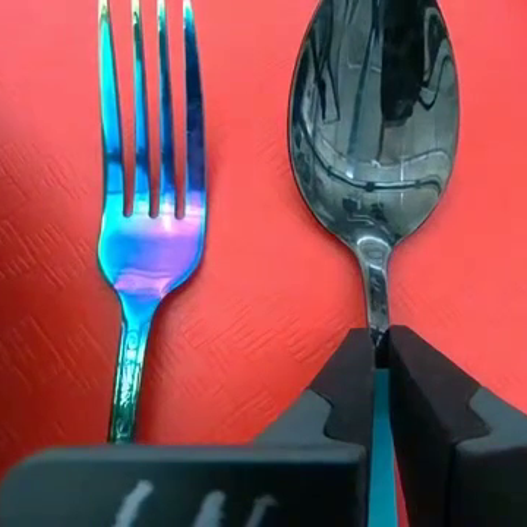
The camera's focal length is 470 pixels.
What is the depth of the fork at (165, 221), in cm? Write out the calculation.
Real size ≈ 2.3 cm
Endpoints: (101, 221), (205, 221)
Apparent size = 205 - 101 = 104 px
Depth = focal length · real size / apparent size = 470 · 2.3 / 104 = 10.4 cm
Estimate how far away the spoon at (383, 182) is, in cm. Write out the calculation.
Real size ≈ 3.6 cm
Endpoints: (297, 182), (447, 182)
Apparent size = 447 - 297 = 150 px
Depth = focal length · real size / apparent size = 470 · 3.6 / 150 = 11.3 cm
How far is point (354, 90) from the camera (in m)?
0.106
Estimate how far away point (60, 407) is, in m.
0.101
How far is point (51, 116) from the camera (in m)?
0.118
